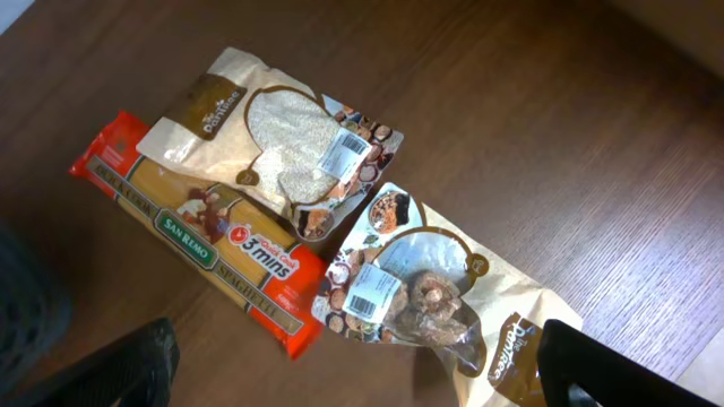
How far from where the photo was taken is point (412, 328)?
0.324 metres

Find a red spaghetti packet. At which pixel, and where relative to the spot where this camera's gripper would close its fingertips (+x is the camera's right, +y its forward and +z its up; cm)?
(215, 244), offset (-13.9, 26.0, -0.6)

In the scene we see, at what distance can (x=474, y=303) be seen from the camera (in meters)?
0.335

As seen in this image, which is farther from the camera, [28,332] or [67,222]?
[67,222]

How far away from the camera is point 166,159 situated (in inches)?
14.60

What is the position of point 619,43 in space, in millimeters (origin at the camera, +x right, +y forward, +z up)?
(278, 388, 170)

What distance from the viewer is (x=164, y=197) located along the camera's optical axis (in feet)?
1.204

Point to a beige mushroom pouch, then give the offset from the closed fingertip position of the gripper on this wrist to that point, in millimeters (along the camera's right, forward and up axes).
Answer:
[419,287], offset (56, 248, -44)

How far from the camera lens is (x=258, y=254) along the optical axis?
1.152 feet

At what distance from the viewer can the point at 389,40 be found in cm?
40.9

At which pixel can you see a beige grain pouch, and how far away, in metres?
[277, 143], 0.374 metres

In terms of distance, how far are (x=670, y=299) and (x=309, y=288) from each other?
13.57 inches

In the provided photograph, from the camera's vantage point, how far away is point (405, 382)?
356 mm

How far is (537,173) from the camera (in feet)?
1.230

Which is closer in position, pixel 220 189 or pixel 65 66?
pixel 220 189

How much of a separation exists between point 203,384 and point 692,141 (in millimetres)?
554

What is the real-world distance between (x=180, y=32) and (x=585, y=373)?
500 millimetres

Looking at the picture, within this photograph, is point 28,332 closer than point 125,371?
No

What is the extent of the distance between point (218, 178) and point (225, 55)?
148 mm

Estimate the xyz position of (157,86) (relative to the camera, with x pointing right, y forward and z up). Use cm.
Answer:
(-23.4, 42.4, 13.5)
